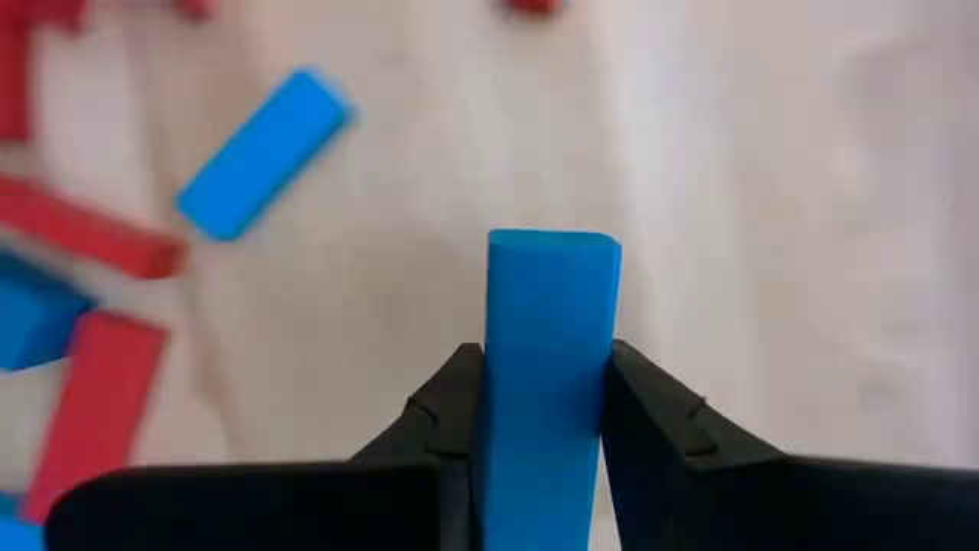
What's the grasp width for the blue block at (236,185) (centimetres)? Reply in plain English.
Best guess: 2.6 centimeters.

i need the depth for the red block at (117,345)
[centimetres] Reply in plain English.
About 19.0 centimeters.

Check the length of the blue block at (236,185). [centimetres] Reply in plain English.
7.3 centimeters end to end.

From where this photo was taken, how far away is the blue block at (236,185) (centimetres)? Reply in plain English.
Maybe 19.0 centimeters.

